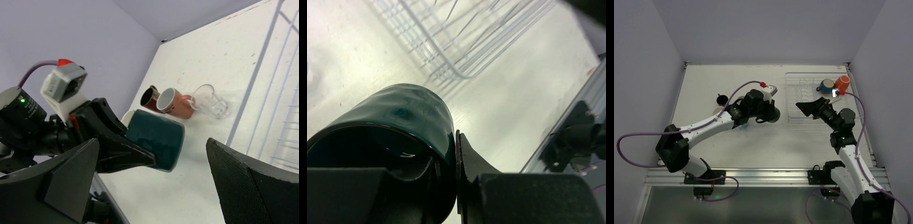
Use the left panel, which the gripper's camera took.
Less than 10in from the camera: is that where the salmon-pink cup at (175, 103) is? no
For the dark cup at (149, 97) and the surface at (146, 66), which is farther from the camera? Reply in plain English. Probably the surface at (146, 66).
how far is it the dark cup at (149, 97) to the surface at (80, 141)
Reply in plain English. That's roughly 14.6in.
what depth is the surface at (80, 141) at
Reply in plain English. I'd say 9.5in.
Straight-line distance, the surface at (239, 113) to the salmon-pink cup at (175, 103)? Reply in plain English. About 8.6in.
Can you tell me which is farther away, the surface at (239, 113) or the surface at (136, 193)? Reply in plain English. Farther: the surface at (136, 193)
Depth-wise, which is further back, the surface at (172, 211) or the surface at (67, 178)? Reply in plain English. The surface at (172, 211) is the more distant one.
